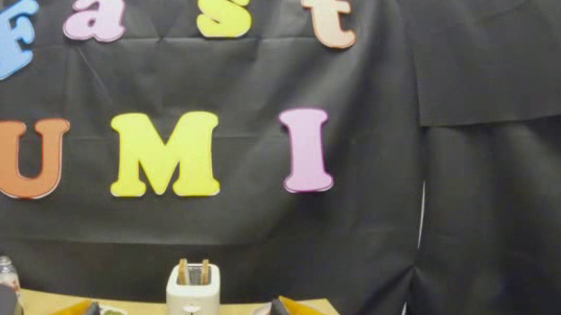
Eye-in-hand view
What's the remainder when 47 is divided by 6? It's 5
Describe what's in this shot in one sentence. Colorful letters spelling "Fast UMI" hang on a black backdrop, with a white plug-in charger on a light tabletop below and the gripper's tips at the bottom edge.
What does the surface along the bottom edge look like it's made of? It looks like light-colored wood.
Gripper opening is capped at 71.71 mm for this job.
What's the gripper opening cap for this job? 71.71 mm
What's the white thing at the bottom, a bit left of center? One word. Charger
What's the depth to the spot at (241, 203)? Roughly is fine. 43 in
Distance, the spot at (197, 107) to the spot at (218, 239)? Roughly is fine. 20 in
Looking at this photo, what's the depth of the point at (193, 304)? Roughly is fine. 27 in
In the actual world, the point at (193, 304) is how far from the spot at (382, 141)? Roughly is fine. 36 in
